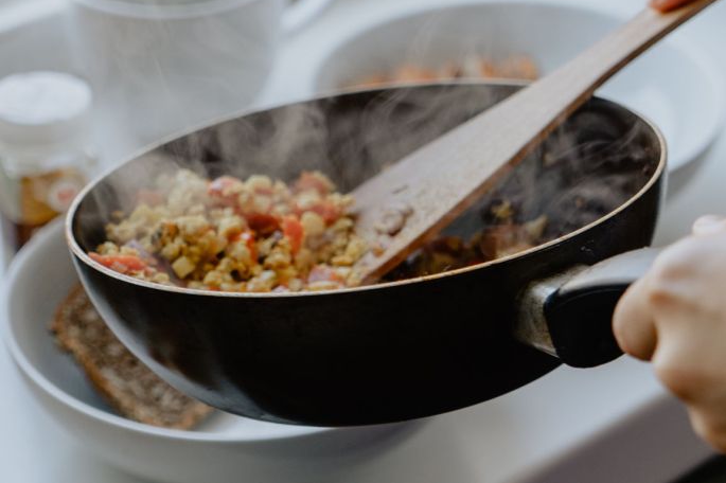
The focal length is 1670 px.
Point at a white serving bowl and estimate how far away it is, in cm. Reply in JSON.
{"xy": [551, 46], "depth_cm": 81.5}
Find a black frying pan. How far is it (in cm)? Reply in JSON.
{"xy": [393, 317], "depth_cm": 51.9}
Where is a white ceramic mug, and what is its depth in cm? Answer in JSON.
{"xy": [184, 15], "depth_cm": 70.3}
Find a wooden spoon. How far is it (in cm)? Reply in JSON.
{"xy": [514, 127], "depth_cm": 61.3}
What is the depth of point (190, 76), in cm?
72.6
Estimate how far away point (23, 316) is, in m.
0.61
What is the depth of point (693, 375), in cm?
46.5
